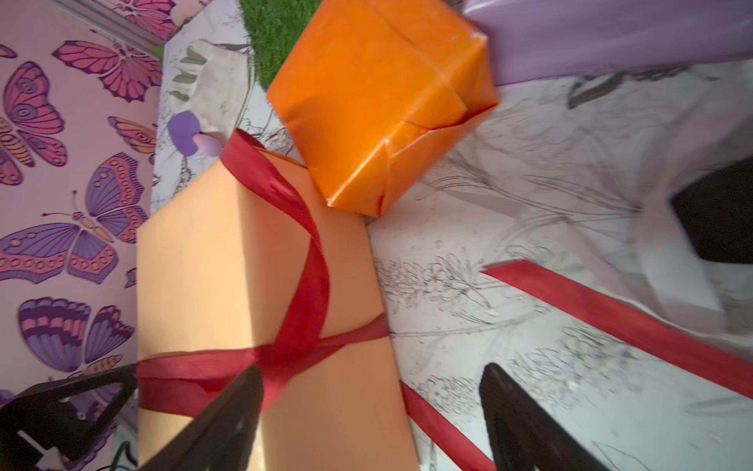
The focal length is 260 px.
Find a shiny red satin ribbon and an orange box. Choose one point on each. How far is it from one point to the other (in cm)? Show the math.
Shiny red satin ribbon: at (584, 303), depth ≈ 16.9 cm
Orange box: at (380, 92), depth ≈ 17.3 cm
Difference in the image plane ≈ 18.3 cm
Depth difference = 17.3 - 16.9 = 0.4 cm
Distance = √(difference in the image plane² + depth difference²) = √(18.3² + 0.4²) = 18.3 cm
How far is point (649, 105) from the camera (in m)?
0.161
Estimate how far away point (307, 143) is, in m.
0.208
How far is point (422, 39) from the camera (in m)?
0.159
